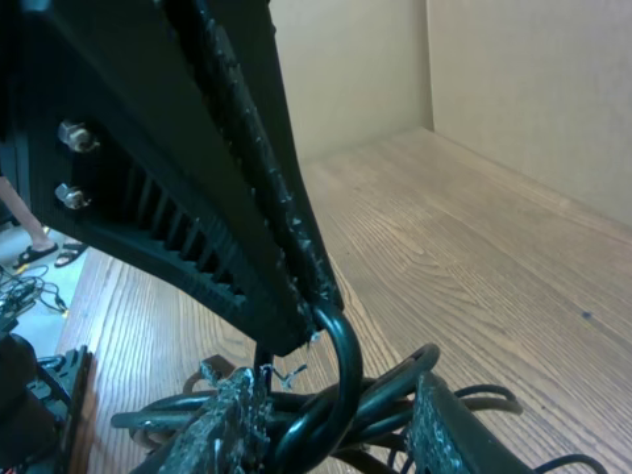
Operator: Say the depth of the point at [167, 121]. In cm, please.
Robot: About 8 cm.
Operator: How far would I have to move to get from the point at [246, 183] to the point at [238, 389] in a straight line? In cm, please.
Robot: About 4 cm.
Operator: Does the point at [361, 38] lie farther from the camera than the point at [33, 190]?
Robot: Yes.
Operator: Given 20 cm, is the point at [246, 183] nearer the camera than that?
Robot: Yes.
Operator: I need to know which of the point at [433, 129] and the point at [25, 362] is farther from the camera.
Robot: The point at [433, 129].
